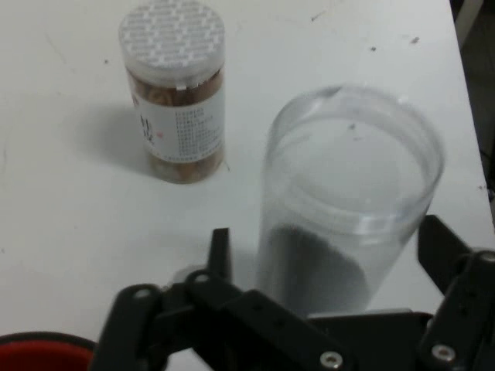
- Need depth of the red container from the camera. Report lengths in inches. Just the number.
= 9.2
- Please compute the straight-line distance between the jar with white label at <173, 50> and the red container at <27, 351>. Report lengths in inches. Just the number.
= 7.0
